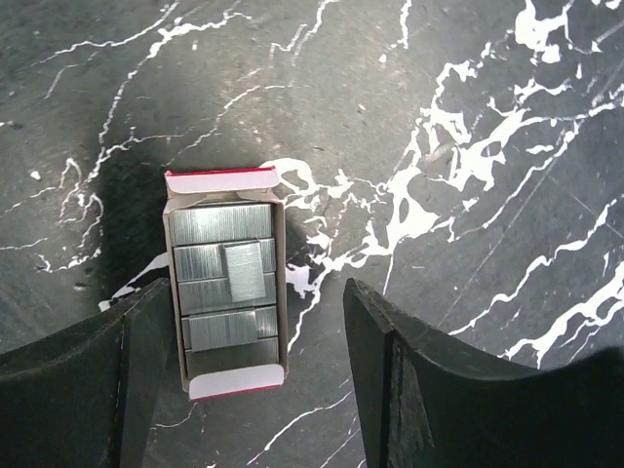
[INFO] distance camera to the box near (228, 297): 0.144m
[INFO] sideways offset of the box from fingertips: left by 0.010m
